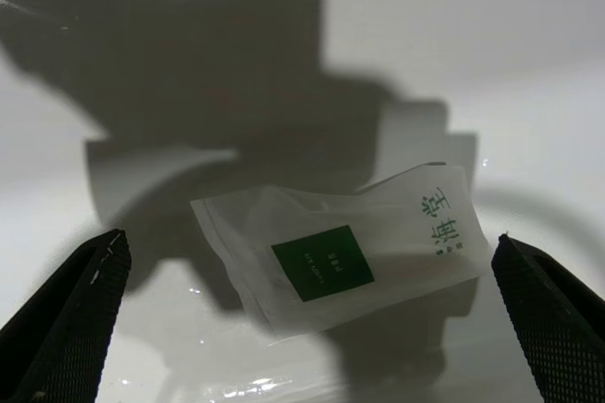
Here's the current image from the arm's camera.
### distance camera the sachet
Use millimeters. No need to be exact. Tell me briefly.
Estimated at 171 mm.

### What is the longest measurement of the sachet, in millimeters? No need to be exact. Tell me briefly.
Probably 89 mm.

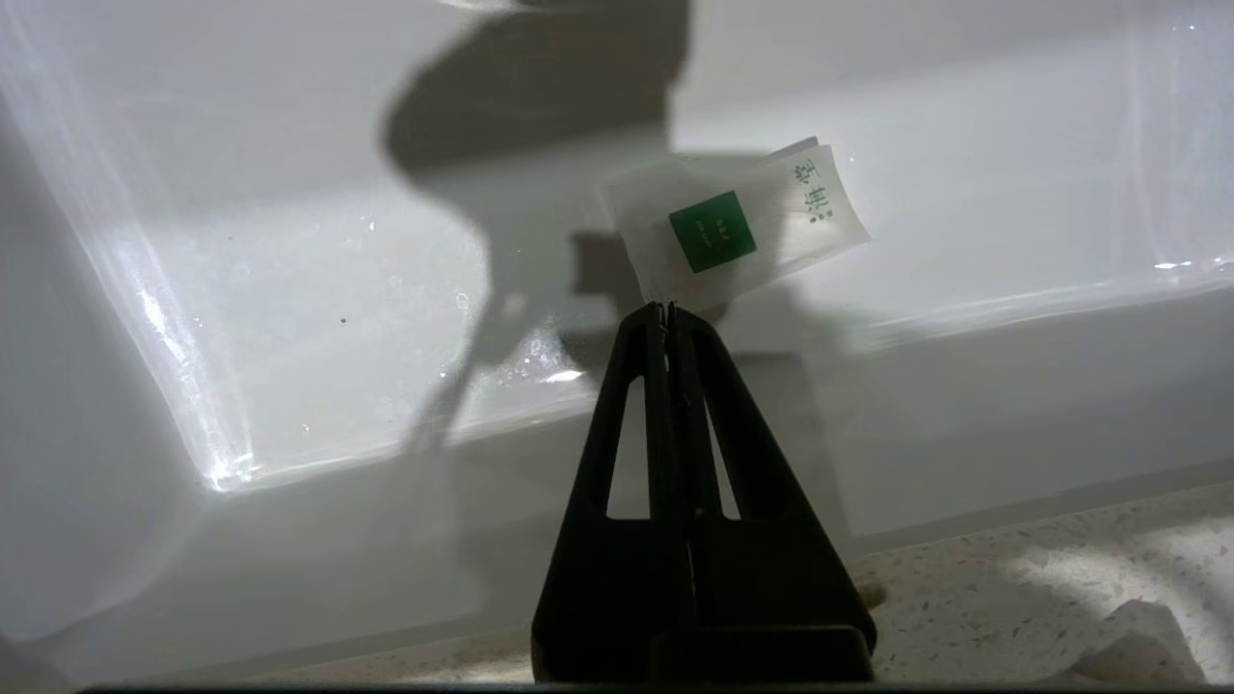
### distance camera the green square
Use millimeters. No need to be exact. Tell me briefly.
Estimated at 251 mm.

